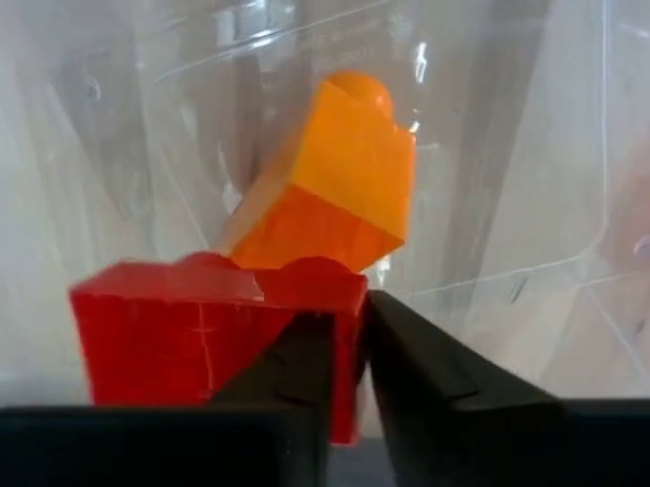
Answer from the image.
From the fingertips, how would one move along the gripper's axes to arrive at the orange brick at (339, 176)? 0.5 centimetres left, 3.4 centimetres up, 0.3 centimetres forward.
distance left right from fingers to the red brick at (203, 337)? 3.4 centimetres left.
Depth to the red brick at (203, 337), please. ~9.2 centimetres.
